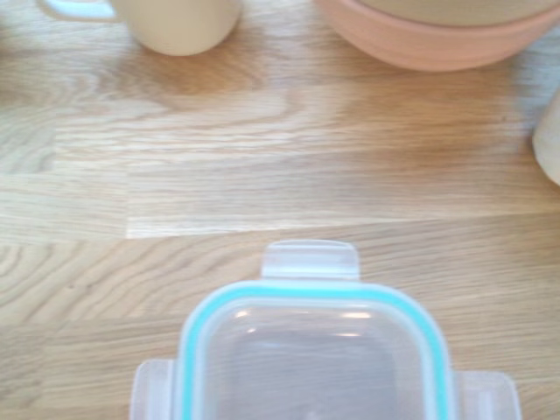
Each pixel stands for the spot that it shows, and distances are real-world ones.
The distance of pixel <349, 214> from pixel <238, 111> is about 106 millimeters.
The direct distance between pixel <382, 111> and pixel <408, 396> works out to 184 millimeters.
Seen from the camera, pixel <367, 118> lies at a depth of 358 millimeters.
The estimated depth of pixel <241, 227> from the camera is 340 millimeters.
